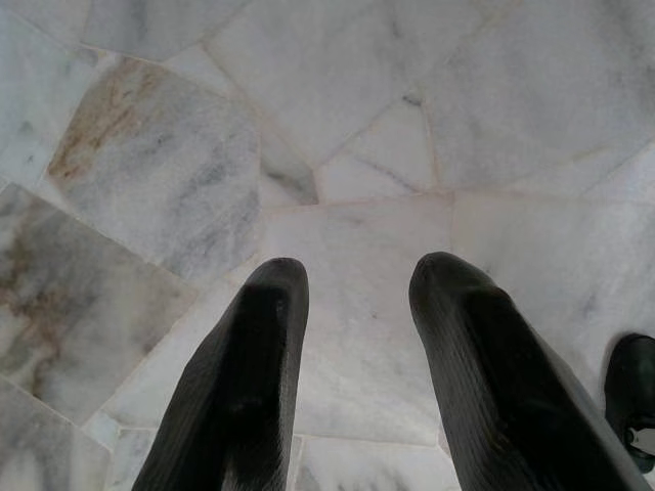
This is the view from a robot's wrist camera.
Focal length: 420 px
Seen from the camera, the surface at [60, 145] lies at a depth of 0.785 m.
Along the camera's viewing axis, the surface at [236, 199] is 0.724 m out.
In this photo, of the surface at [622, 220] and the surface at [127, 62], the more distant one is the surface at [127, 62].
The range from the camera to the surface at [631, 112] is 0.650 m.
The camera is separated from the surface at [230, 207] by 0.725 m.
The depth of the surface at [374, 145] is 0.697 m.
The surface at [631, 112] lies at a distance from the surface at [230, 207] of about 0.666 m.
